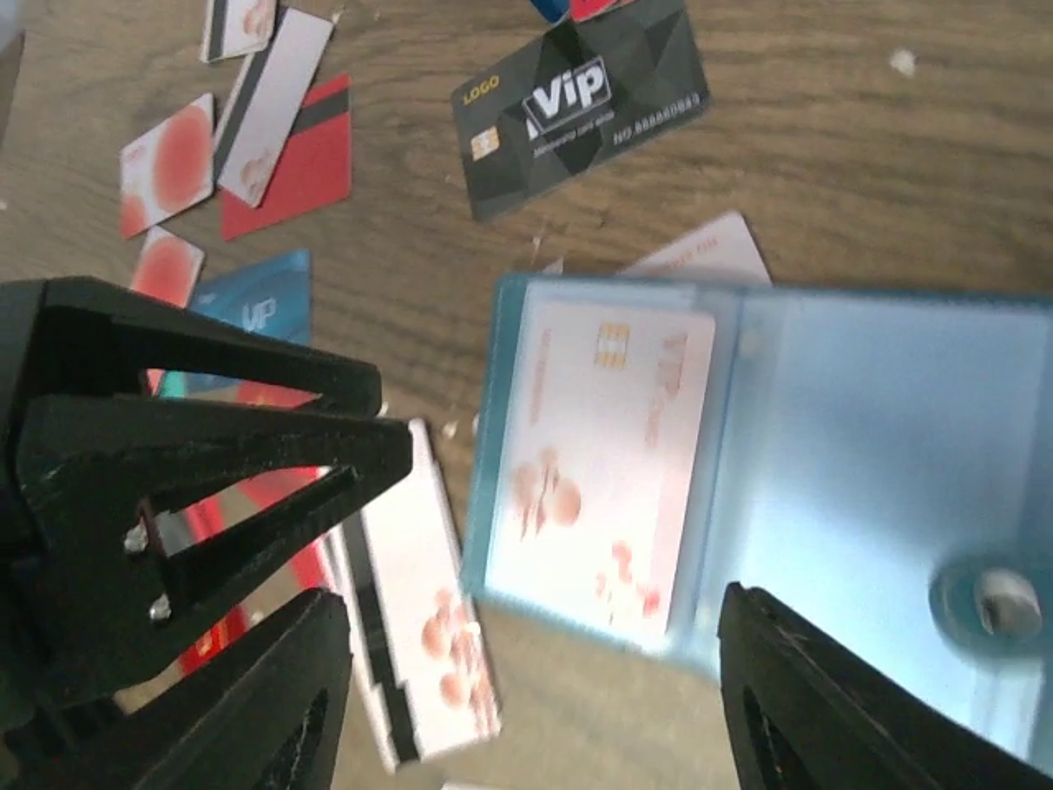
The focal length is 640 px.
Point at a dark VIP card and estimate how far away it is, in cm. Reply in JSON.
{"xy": [601, 86], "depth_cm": 20.1}
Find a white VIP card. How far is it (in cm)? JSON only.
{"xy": [609, 382], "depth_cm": 17.6}
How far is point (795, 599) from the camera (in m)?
0.149
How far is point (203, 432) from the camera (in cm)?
12.7
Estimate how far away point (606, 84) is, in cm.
20.0
